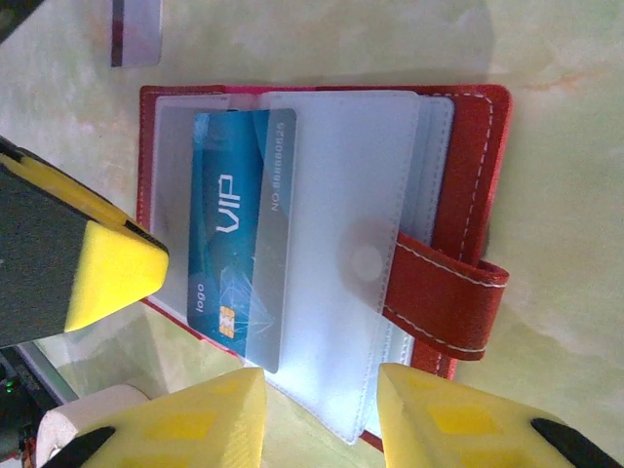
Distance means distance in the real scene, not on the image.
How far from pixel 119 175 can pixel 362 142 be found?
16.3 centimetres

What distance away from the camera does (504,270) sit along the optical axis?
0.301 ft

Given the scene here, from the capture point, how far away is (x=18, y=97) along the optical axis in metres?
0.305

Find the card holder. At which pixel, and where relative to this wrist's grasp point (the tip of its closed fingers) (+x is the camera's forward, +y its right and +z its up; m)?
(477, 146), offset (-0.005, 0.036, 0.057)

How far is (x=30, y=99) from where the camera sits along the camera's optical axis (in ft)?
0.941

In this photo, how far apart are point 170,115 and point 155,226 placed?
0.050 m

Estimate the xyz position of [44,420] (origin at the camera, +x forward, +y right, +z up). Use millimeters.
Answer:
(208, -150, -103)

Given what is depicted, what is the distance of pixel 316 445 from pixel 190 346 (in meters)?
0.077

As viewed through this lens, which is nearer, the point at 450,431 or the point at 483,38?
the point at 450,431

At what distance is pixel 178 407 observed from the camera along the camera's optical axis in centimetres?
7.1

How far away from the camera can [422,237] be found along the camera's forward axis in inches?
3.74

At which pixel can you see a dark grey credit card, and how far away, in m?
(137, 34), 0.186 m

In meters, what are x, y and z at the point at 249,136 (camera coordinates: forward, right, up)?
(0.126, -0.022, 0.033)

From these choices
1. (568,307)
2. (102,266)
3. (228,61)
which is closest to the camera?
(568,307)

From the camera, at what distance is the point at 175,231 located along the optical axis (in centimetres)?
16.3

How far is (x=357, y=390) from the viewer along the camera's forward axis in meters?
0.107

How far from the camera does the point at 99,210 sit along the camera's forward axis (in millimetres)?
145

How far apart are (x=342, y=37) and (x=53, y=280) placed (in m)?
0.113

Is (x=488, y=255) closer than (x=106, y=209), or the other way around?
(x=488, y=255)
